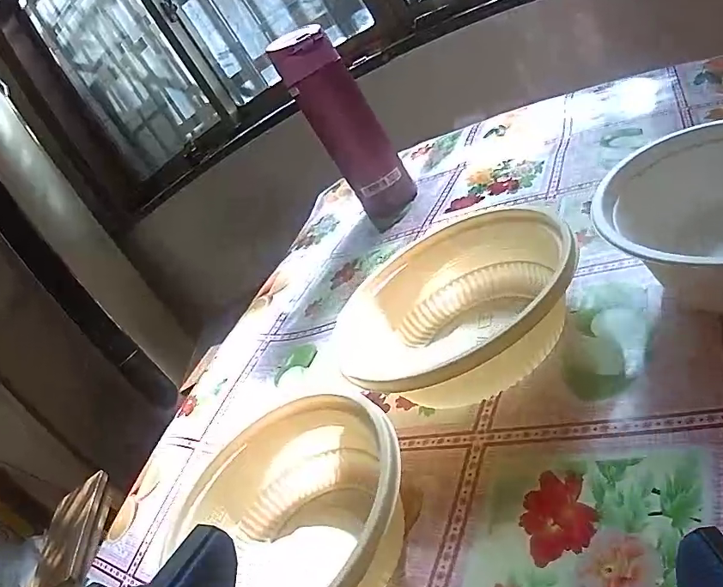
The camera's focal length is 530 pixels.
| farther from lens, the point at column 420, row 104 or the point at column 196, row 110 | The point at column 196, row 110. |
| excess range of the point at column 75, row 272 relative to the point at column 638, row 77 | 1.2 m. |
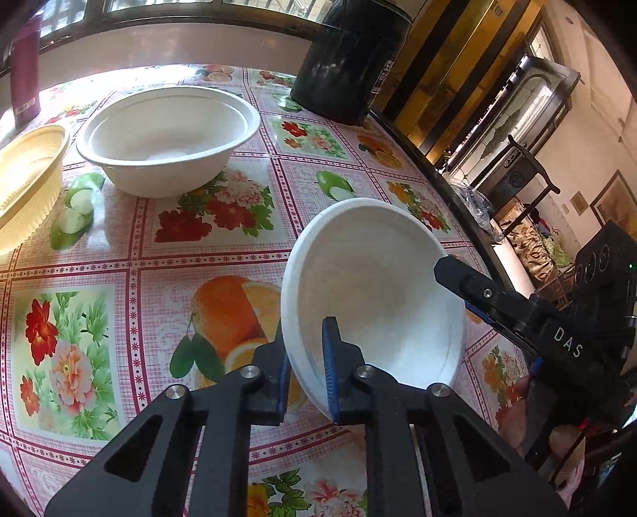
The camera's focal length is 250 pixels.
| farther from lens, the point at column 436, row 244 or the point at column 299, row 147 | The point at column 299, row 147. |
| excess range of the point at column 489, row 133 relative to the point at column 407, row 303 | 1.3 m. |
